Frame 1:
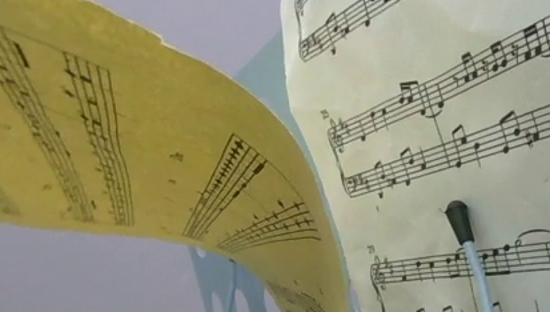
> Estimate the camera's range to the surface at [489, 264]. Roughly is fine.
162 mm
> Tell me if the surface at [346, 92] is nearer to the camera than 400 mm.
Yes
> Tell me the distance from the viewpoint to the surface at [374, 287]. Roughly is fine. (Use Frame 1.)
216 mm
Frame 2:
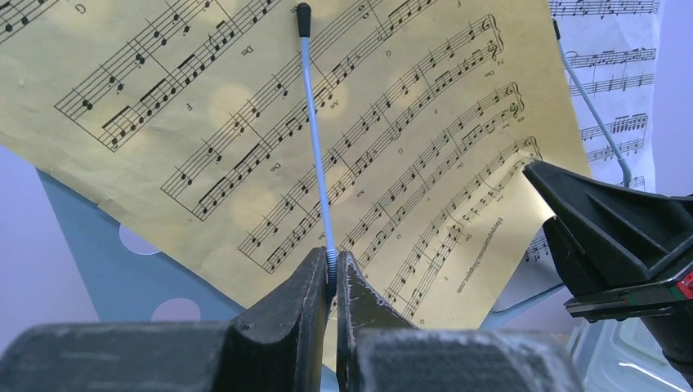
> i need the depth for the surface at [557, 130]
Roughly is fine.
233 mm
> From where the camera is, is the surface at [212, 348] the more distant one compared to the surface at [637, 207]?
No
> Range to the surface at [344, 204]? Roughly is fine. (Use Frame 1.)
225 mm
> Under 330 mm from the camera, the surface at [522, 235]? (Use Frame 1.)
Yes
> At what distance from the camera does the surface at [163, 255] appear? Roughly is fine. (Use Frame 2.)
201 mm
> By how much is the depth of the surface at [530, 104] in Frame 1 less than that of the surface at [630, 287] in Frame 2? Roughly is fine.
40 mm
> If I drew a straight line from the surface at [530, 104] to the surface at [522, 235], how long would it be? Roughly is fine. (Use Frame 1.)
35 mm
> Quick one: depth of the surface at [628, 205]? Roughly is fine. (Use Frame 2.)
198 mm
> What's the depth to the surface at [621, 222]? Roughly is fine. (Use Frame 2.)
191 mm
